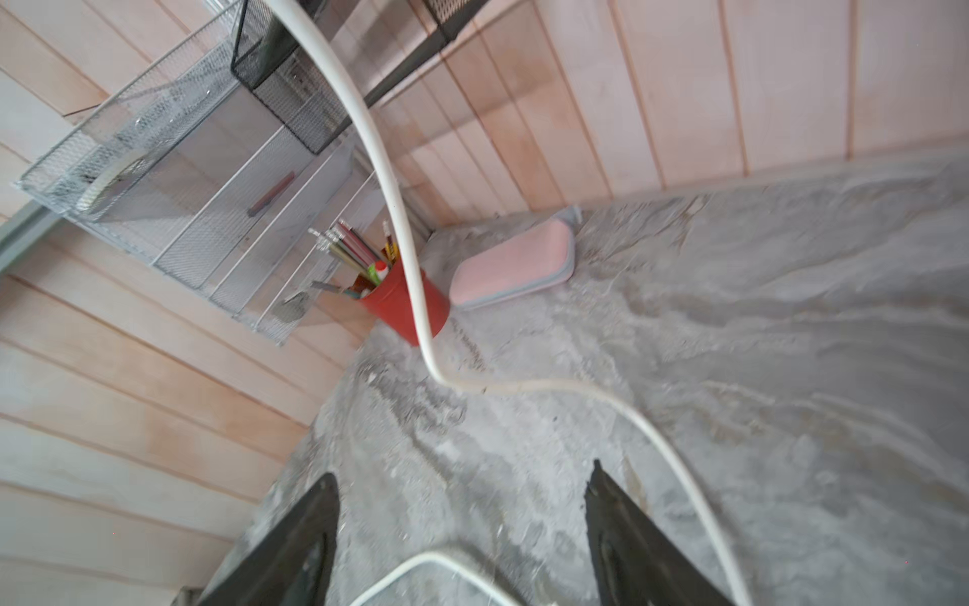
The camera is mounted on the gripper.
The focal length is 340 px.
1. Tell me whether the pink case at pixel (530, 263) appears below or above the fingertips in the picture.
Above.
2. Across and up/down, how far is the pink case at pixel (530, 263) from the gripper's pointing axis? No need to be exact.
Right: 0.07 m, down: 0.06 m.
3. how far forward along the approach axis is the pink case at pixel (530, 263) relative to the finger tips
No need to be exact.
Approx. 0.31 m.
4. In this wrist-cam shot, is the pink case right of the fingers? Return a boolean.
True
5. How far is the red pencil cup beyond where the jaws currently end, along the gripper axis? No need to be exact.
Approx. 0.34 m.
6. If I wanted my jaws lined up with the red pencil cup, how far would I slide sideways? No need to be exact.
Left: 0.11 m.
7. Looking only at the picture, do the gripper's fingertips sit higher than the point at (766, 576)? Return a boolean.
True.
